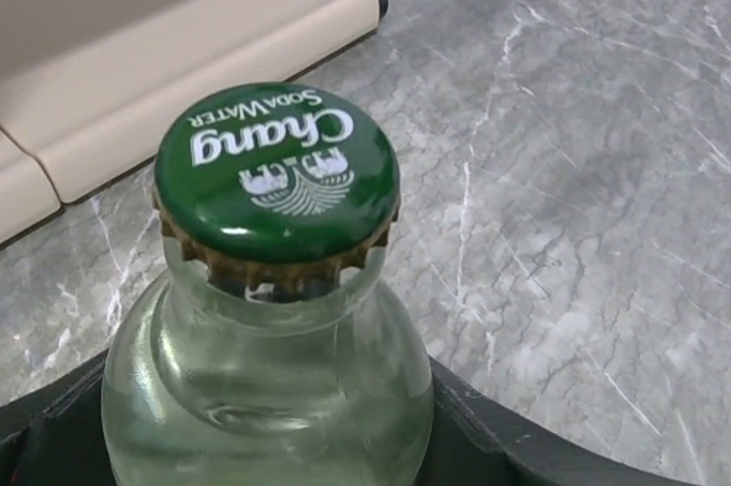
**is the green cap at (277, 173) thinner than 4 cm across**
yes

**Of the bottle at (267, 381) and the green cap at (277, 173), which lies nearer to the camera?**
green cap

